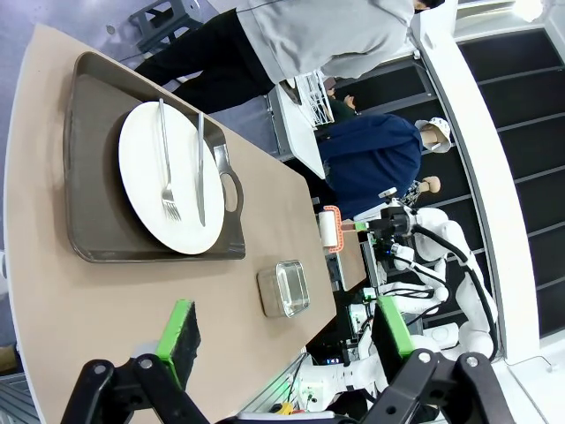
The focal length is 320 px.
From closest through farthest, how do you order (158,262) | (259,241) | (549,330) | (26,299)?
(26,299) → (158,262) → (259,241) → (549,330)

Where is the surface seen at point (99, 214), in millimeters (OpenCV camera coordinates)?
(-223, -3, 349)

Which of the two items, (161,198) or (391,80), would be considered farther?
(391,80)

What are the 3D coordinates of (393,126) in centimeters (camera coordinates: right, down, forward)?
(67.2, -54.4, 181.0)

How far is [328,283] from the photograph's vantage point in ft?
4.139

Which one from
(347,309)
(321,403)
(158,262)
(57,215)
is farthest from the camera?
(347,309)

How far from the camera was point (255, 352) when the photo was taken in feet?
2.002

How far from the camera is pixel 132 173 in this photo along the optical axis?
15.79 inches

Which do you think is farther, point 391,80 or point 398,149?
point 391,80

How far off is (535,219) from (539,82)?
1.880 metres

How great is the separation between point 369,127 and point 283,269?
1.435 meters

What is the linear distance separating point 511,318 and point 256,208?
4.171 m

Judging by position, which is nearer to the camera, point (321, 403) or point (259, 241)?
point (259, 241)

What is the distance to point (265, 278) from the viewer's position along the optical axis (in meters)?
0.689

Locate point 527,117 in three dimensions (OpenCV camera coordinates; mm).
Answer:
(3205, -1303, 3169)

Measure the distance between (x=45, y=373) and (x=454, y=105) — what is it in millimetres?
4446

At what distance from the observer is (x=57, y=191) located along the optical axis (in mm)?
301

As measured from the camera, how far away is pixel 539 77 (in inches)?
119.79

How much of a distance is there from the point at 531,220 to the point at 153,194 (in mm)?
4337

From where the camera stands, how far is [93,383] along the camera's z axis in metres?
0.083

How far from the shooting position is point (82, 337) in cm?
28.4

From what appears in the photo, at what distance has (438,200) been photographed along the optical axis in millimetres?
3815

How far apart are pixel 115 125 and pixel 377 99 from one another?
13.958 ft
